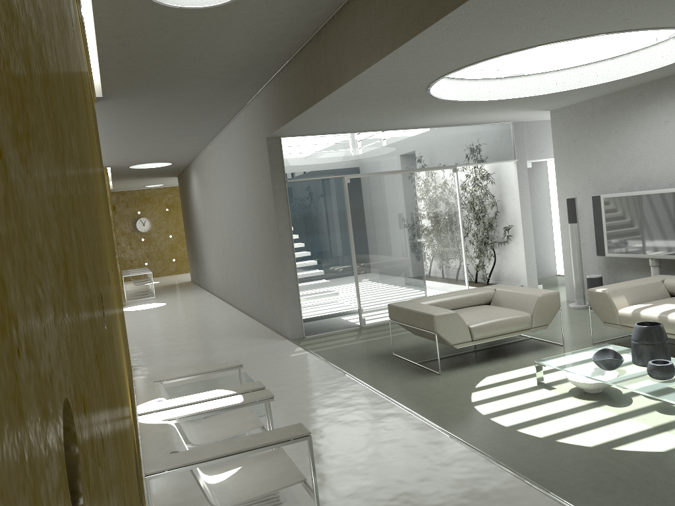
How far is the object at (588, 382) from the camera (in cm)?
460.4
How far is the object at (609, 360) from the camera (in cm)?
446.1
